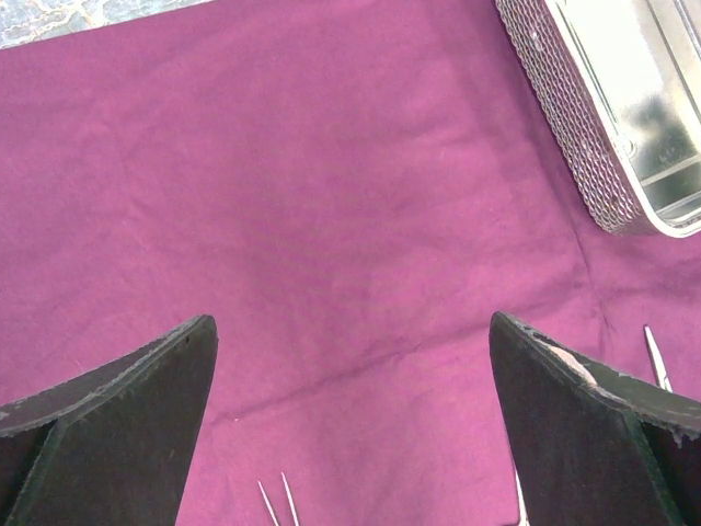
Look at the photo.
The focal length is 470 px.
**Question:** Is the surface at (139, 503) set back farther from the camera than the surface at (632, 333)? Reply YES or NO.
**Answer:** NO.

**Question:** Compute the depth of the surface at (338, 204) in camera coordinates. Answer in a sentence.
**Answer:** Along the camera's viewing axis, the surface at (338, 204) is 35.8cm out.

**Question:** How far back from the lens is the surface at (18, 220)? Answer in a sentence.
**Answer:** From the viewpoint of this photo, the surface at (18, 220) is 33.2cm away.

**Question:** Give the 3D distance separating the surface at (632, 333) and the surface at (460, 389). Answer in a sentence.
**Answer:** From the surface at (632, 333) to the surface at (460, 389) it is 15.0cm.

